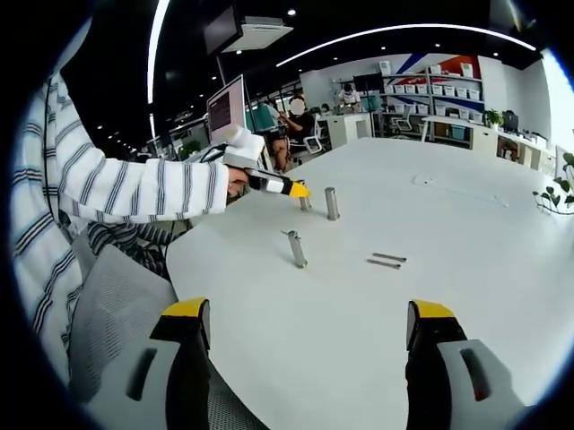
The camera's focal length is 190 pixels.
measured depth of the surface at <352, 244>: 0.305 m
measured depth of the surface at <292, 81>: 5.110 m
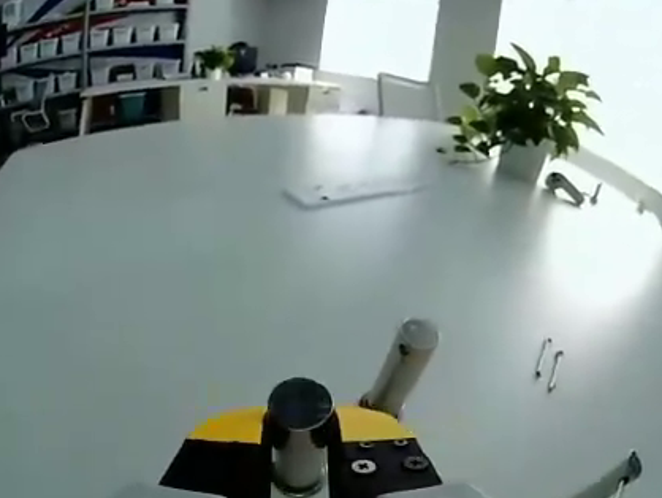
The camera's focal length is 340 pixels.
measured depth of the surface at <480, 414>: 0.180 m
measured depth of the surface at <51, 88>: 2.925 m
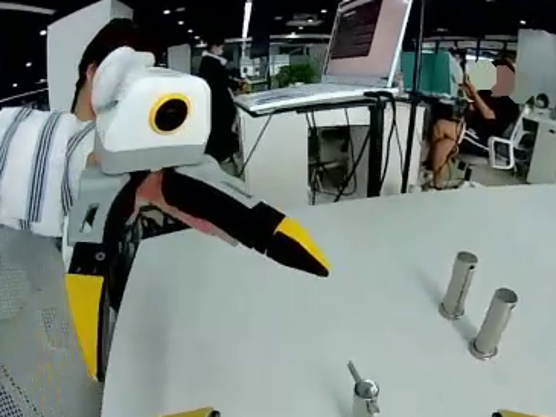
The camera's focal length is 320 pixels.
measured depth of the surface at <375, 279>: 0.323 m
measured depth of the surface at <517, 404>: 0.157 m
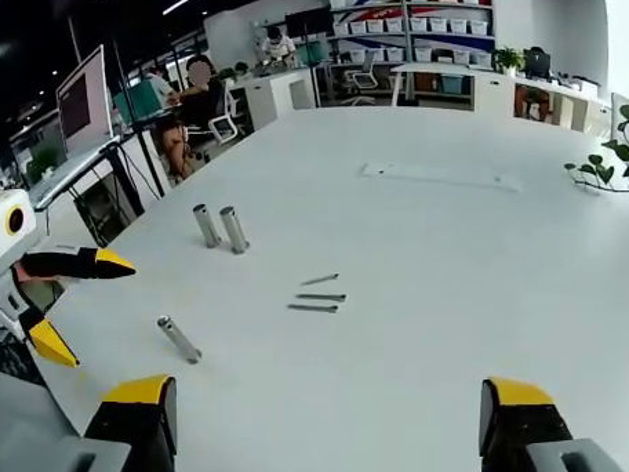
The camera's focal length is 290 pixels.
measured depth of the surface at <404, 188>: 0.466 m
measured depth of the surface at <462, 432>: 0.164 m
